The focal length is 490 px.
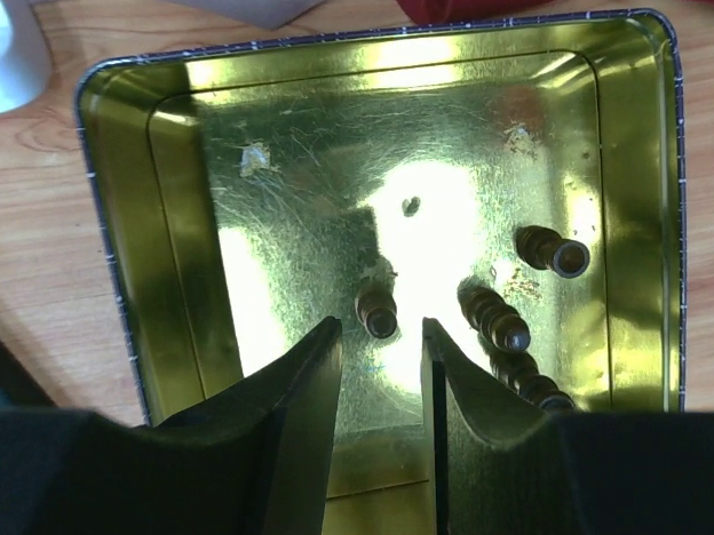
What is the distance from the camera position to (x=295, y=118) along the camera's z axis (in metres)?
0.183

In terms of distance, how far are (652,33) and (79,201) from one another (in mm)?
201

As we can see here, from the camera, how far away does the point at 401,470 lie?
21.1cm

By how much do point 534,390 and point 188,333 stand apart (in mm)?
126

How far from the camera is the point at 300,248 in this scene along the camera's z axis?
0.631 feet

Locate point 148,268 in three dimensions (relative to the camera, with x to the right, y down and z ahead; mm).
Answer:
(-66, 0, 162)

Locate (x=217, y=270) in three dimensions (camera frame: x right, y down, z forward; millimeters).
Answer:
(-52, 1, 193)

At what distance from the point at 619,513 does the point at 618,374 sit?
19.3cm

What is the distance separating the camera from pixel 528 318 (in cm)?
19.9

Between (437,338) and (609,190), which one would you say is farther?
(609,190)

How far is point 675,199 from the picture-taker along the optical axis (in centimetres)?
14.1

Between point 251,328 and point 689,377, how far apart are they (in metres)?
0.195

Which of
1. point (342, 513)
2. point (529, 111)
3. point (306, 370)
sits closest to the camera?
point (306, 370)

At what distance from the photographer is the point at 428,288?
0.645ft

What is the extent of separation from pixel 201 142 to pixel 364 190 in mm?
61

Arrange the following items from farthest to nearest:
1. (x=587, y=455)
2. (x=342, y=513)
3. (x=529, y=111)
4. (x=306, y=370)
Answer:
(x=342, y=513) > (x=529, y=111) > (x=306, y=370) > (x=587, y=455)

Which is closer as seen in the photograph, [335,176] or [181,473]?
[181,473]

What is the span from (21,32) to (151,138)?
47 mm

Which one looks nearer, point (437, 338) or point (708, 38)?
point (437, 338)

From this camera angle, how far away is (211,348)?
0.641ft

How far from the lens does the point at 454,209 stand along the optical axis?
190 millimetres

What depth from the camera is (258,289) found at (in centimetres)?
19.5

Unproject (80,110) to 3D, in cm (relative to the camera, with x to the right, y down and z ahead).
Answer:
(-7.1, -4.1, 13.3)
